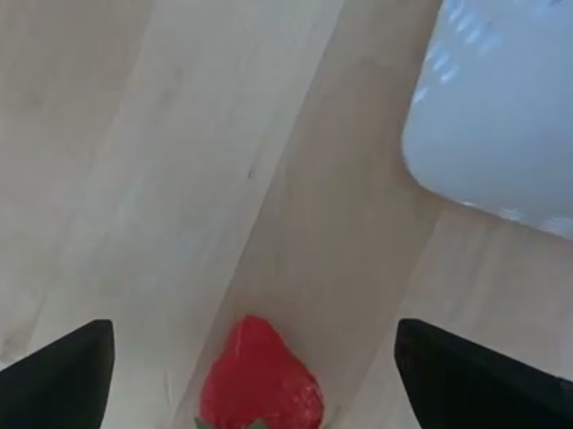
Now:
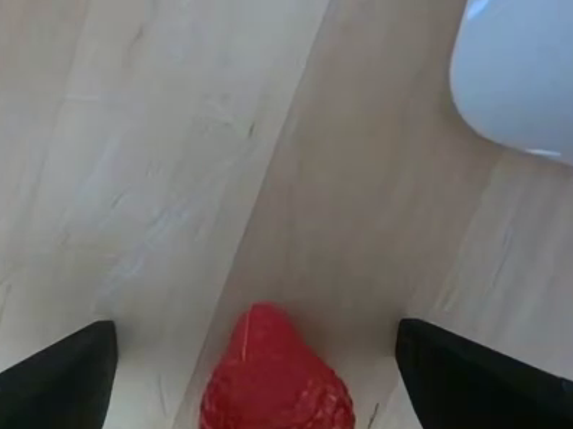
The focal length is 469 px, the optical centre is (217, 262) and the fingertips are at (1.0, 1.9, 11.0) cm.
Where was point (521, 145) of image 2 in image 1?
[458, 198]
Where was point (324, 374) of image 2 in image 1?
[300, 371]
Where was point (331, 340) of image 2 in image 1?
[307, 345]
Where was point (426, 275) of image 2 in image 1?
[383, 296]
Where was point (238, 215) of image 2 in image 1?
[237, 241]
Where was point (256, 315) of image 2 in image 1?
[247, 325]
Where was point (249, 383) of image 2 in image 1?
[240, 371]
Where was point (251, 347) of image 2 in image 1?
[243, 349]
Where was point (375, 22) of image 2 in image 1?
[347, 99]
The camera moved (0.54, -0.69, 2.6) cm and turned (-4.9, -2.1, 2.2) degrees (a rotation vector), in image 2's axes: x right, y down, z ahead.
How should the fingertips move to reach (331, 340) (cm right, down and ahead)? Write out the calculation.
Match in image 1: (307, 345)
Lens distortion: small
With the camera's turn undone = (307, 345) rotated by (4.9, 2.1, -2.2) degrees = (326, 301)
Disparity in y = 301 − 340 = -39 px
Pixels from centre = 301 − 262 = 39 px
Depth = (focal length × move down − pixels from centre × move ahead) ÷ disparity = (469 × (-0.69) − 39 × 2.6) ÷ (-39) = (-323.61 − 101.4) ÷ (-39) = -425.01 ÷ (-39) = 10.9 cm
Right of the camera = (x − centre x) × depth ÷ focal length = (331 − 217) × 10.9 ÷ 469 = 2.6 cm
Down from the camera = (y − centre y) × depth ÷ focal length = (340 − 262) × 10.9 ÷ 469 = 1.8 cm
Offset = (right, down, depth) − fingertips = (2.6, 1.8, 10.9) − (1.0, 1.9, 11.0) = (1.6, -0.1, -0.1) cm
If I closed now, would that point be between the fingertips? yes
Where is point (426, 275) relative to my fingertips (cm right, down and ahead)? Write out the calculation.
Match in image 1: (383, 296)
Lens distortion: small
With the camera's turn undone = (383, 296) rotated by (4.9, 2.1, -2.2) degrees = (403, 249)
Disparity in y = 249 − 275 = -26 px
Pixels from centre = 249 − 262 = -13 px
Depth = (focal length × move down − pixels from centre × move ahead) ÷ disparity = (469 × (-0.69) − (-13) × 2.6) ÷ (-26) = (-323.61 − (-33.8)) ÷ (-26) = -289.81 ÷ (-26) = 11.1 cm
Right of the camera = (x − centre x) × depth ÷ focal length = (426 − 217) × 11.1 ÷ 469 = 4.9 cm
Down from the camera = (y − centre y) × depth ÷ focal length = (275 − 262) × 11.1 ÷ 469 = 0.3 cm
Offset = (right, down, depth) − fingertips = (4.9, 0.3, 11.1) − (1.0, 1.9, 11.0) = (3.9, -1.6, 0.1) cm
If I closed now, would that point be between the fingertips? maybe
